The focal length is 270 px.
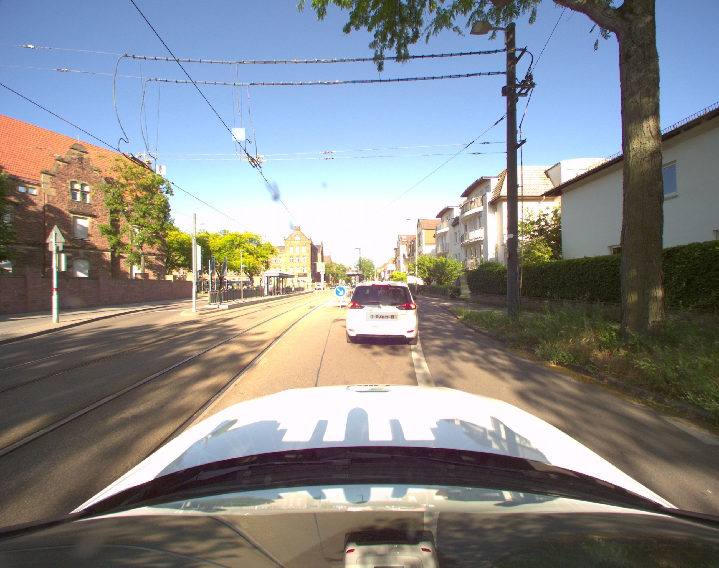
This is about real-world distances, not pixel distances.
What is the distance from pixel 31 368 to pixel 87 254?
36.4m

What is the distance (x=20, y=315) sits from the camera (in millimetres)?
14061

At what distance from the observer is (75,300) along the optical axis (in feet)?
59.4

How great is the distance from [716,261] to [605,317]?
10.3 ft

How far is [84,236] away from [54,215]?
9.69 ft

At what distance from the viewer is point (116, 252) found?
101 feet

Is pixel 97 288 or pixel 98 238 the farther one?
pixel 98 238

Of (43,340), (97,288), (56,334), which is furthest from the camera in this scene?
(97,288)

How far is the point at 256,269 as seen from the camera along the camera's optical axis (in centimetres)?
5345

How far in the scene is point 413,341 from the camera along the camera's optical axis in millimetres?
6355

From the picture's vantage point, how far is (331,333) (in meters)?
8.36

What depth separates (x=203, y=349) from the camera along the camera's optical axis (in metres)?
6.63

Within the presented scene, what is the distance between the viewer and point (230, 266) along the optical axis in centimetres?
4970

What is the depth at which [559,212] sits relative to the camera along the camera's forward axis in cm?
1917

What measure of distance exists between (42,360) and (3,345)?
3.39m

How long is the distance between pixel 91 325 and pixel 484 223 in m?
27.8

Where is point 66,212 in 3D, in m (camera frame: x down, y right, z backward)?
(-7.59, -32.82, -29.58)

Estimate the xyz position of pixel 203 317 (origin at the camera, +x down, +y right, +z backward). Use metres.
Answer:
(1.76, -8.28, -13.79)

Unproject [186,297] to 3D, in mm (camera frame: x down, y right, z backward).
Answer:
(1805, -21592, -32575)

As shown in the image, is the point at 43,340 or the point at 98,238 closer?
the point at 43,340

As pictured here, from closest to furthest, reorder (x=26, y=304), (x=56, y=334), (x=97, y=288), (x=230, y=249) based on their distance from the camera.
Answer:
(x=56, y=334)
(x=26, y=304)
(x=97, y=288)
(x=230, y=249)

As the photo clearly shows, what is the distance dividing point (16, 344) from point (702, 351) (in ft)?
48.7
